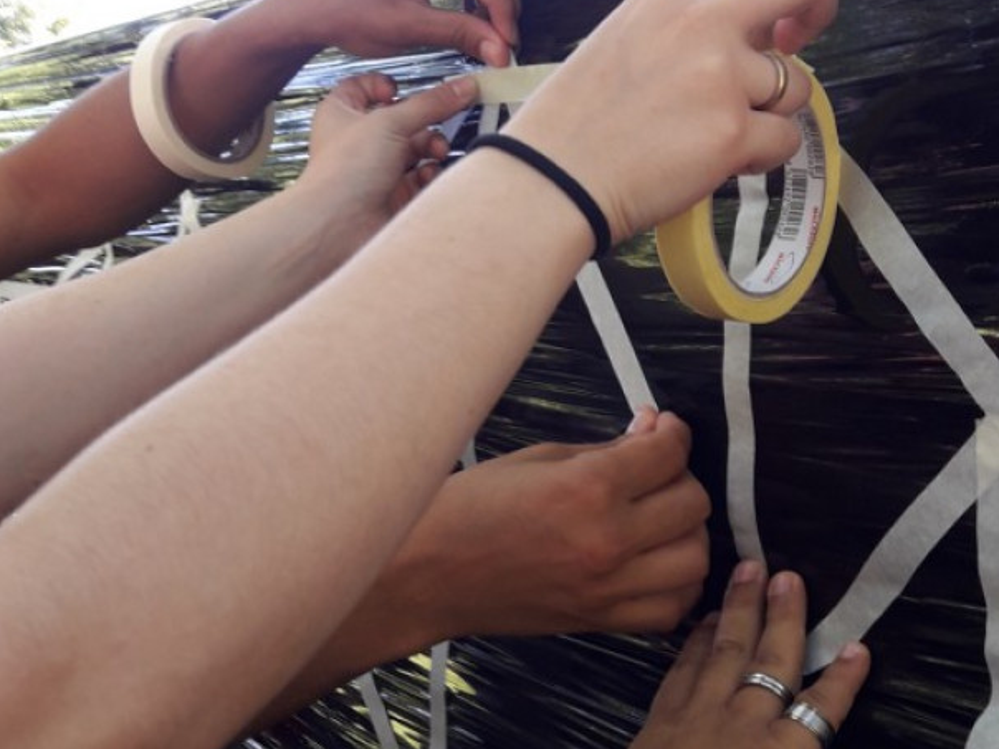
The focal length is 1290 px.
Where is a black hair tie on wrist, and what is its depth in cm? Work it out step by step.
Pixel: (558, 181)
Opposite edges: (480, 134), (611, 233)
Size in pixels = √((611 - 480)² + (233 - 134)²) = 164 px
Physical size ≈ 5.5 cm
Depth = focal length · physical size / size in pixels = 1290 · 5.5 / 164 = 43.3 cm
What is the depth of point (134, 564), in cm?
38.7
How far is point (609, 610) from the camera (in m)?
0.614
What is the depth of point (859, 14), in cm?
53.2
